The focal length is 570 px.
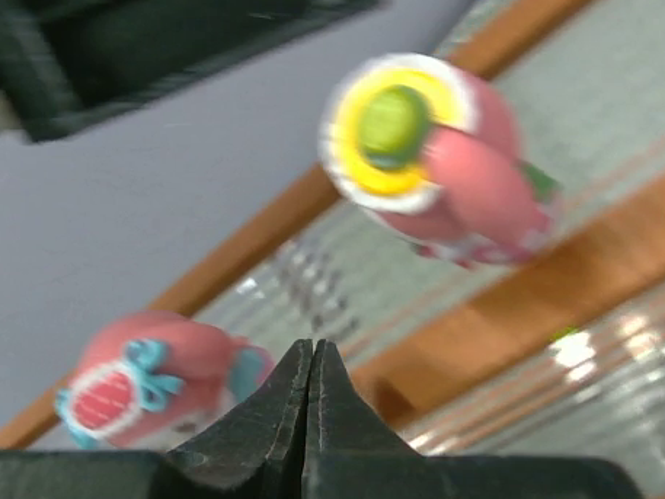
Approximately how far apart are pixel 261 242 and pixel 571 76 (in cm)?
41.6

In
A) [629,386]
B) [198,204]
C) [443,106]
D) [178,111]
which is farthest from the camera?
[198,204]

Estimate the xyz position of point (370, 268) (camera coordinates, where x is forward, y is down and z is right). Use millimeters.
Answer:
(572, 19, 38)

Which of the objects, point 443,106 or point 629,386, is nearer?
point 443,106

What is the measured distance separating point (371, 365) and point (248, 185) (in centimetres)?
52.7

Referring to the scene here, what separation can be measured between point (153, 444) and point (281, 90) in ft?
1.704

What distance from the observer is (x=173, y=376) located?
0.149 meters

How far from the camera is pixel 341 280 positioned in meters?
0.590

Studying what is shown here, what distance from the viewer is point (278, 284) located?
649 millimetres

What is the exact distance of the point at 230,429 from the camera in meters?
0.085

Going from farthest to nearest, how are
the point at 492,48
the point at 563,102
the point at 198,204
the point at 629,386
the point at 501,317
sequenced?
1. the point at 198,204
2. the point at 563,102
3. the point at 629,386
4. the point at 492,48
5. the point at 501,317

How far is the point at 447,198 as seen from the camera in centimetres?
11.5

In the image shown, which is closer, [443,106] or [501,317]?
[443,106]

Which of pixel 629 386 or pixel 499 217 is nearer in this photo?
pixel 499 217

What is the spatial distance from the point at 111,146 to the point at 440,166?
52.4 centimetres

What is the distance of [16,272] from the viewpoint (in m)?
0.591

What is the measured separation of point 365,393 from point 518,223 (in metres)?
0.064

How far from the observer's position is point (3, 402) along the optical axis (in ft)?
2.179

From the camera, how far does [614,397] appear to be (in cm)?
38.1

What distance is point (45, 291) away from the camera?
616 mm

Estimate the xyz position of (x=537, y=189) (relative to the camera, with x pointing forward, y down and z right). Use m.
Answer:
(0.134, -0.014, 0.048)

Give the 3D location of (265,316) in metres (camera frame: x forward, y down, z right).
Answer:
(0.640, 0.076, -0.075)
